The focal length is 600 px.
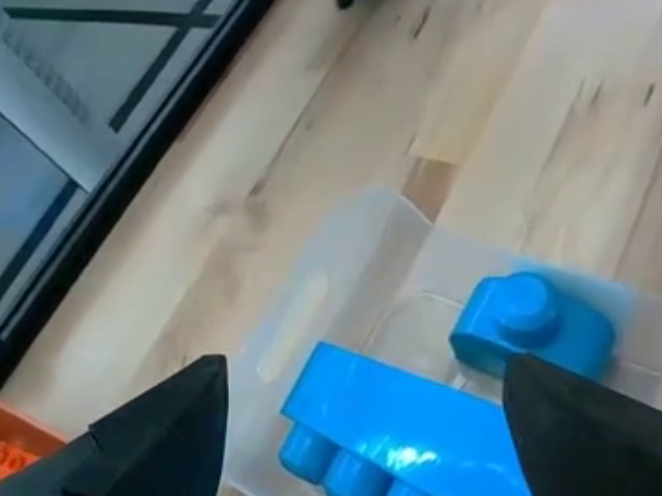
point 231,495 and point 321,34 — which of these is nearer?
point 231,495

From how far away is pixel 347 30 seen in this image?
46.3 cm

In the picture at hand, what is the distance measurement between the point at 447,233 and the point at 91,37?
7.831 feet

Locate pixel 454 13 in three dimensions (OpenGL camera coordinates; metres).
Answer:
(0.087, 0.165, -0.432)

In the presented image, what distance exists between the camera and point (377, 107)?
40.9 cm

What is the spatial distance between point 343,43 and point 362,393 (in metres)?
0.304

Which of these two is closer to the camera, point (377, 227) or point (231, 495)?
point (231, 495)

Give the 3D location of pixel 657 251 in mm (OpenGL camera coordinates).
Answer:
(157, -2, -292)

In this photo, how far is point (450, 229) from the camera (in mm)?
338

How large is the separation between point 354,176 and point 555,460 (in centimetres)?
30.6

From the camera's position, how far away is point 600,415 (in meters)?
0.079

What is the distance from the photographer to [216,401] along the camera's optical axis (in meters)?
0.093

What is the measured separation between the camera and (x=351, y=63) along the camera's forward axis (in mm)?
440

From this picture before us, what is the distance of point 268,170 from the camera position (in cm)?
41.1

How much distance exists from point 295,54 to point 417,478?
354mm

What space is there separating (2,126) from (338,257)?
234.8 cm

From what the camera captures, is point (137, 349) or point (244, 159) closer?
point (137, 349)

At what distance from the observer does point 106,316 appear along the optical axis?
39.0 cm

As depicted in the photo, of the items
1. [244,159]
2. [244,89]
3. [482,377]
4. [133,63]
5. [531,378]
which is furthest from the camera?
[133,63]

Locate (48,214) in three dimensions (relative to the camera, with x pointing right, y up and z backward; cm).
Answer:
(-90.4, 10.6, -188.2)

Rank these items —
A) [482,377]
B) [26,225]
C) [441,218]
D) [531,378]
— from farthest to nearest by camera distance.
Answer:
[26,225] > [441,218] > [482,377] > [531,378]

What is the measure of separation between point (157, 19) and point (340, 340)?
7.285ft

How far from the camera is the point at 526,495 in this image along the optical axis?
181mm
